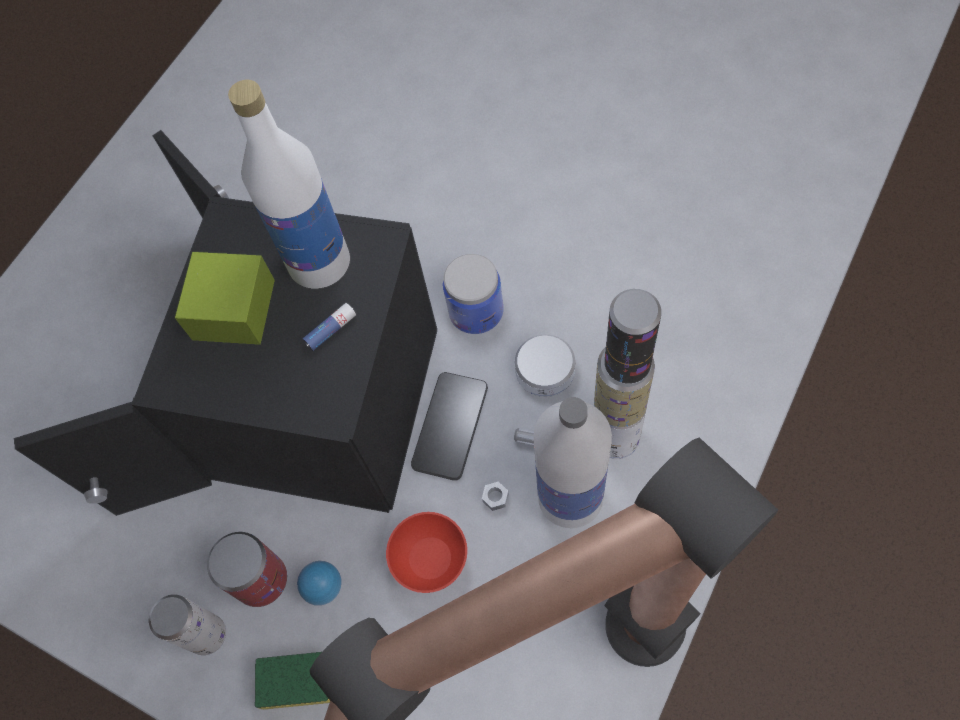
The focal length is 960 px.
Tell me how far into the scene the spot at pixel (949,79) sits, measured from the camera.
2.45 metres
what's the real distance the bowl located at (426,552) to the ball located at (319,583)
0.15 metres
Farther one, the bowl located at (426,552) or the spot at pixel (725,708)?
The spot at pixel (725,708)
